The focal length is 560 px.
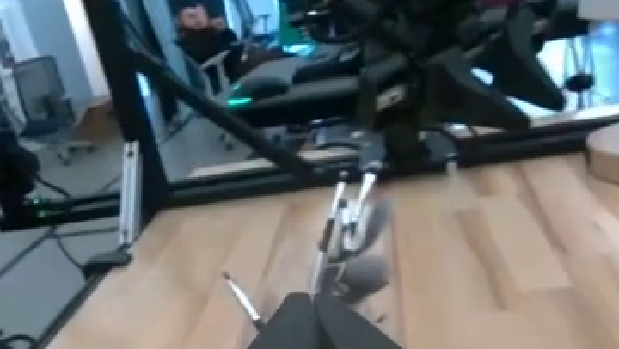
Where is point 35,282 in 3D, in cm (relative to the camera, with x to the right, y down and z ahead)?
(-33.5, 13.2, 64.6)

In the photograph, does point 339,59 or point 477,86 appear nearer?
point 477,86

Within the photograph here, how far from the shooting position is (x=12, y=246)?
776mm

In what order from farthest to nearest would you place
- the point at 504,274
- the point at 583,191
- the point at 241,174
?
1. the point at 241,174
2. the point at 583,191
3. the point at 504,274

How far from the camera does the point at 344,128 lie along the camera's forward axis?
1.026 metres

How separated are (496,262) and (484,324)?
0.321 feet

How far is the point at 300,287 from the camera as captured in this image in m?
0.525

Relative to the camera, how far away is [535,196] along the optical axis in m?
0.626

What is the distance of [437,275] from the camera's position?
50.4 centimetres

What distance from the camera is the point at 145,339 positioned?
1.580ft

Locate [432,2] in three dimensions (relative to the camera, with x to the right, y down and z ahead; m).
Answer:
(0.090, -0.126, 0.434)

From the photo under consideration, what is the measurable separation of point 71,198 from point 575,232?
27.63 inches

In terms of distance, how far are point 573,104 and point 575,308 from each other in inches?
42.54

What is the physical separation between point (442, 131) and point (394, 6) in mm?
343

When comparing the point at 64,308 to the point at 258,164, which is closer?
the point at 64,308

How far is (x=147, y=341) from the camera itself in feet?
1.568

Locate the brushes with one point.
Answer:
[349, 229]

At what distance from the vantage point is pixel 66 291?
0.611 m
